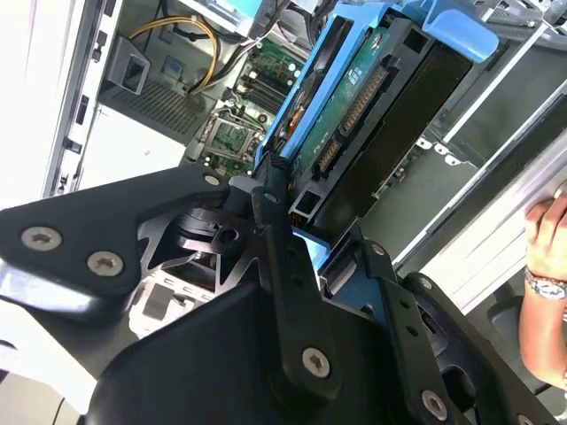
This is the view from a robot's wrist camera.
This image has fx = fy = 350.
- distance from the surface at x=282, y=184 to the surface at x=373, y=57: 55 millimetres.
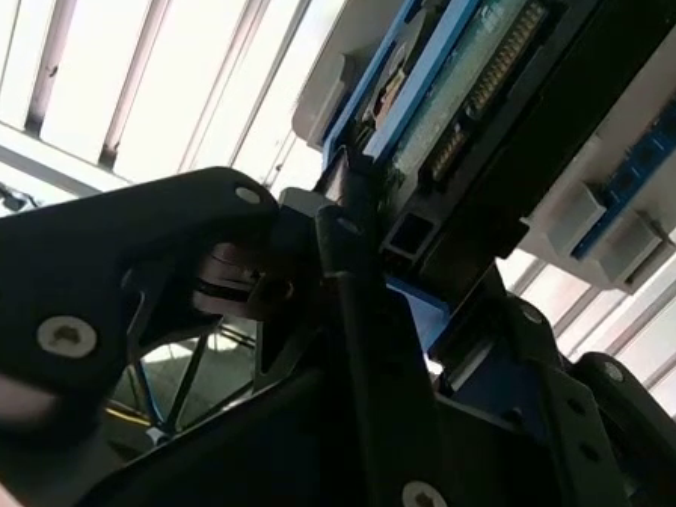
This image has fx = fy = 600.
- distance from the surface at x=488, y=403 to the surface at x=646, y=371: 323 millimetres.
